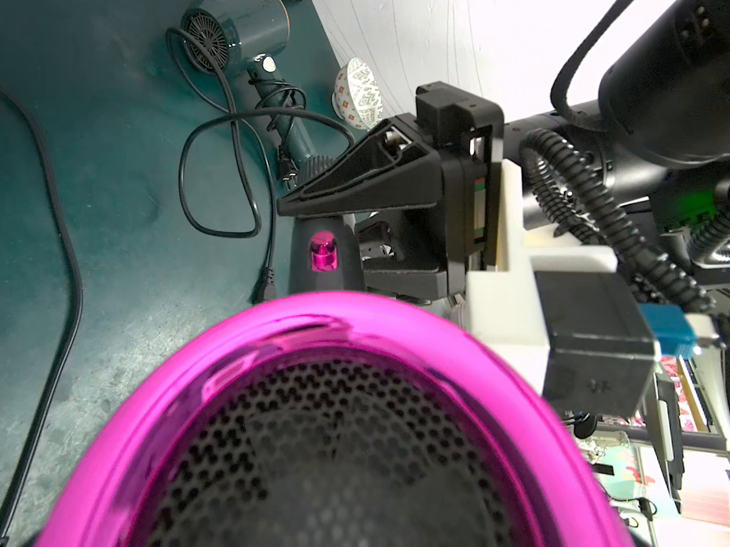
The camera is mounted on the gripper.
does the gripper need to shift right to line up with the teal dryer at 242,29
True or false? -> false
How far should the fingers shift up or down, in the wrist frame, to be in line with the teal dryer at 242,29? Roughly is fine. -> 9 cm up
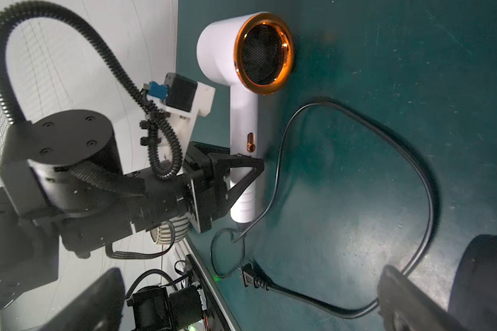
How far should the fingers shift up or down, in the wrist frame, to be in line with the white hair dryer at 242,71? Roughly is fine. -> 3 cm up
